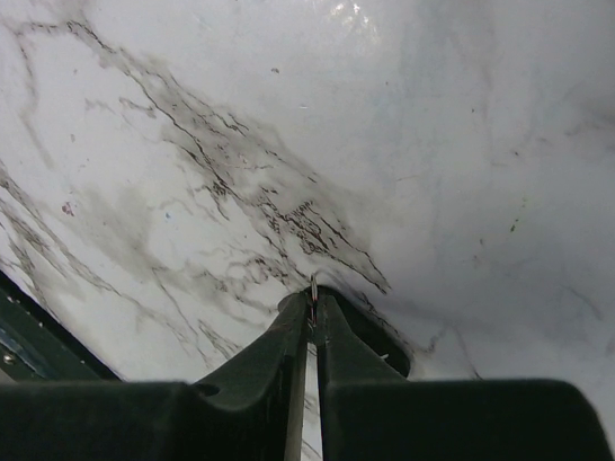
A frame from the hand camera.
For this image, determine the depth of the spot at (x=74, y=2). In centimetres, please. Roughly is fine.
About 15 centimetres
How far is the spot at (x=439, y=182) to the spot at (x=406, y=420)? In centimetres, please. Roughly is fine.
About 9 centimetres
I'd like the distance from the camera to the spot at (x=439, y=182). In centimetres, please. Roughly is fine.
About 12 centimetres
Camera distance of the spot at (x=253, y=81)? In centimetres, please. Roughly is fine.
About 13 centimetres
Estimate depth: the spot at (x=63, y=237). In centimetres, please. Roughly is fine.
About 22 centimetres
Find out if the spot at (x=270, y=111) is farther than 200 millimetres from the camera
No
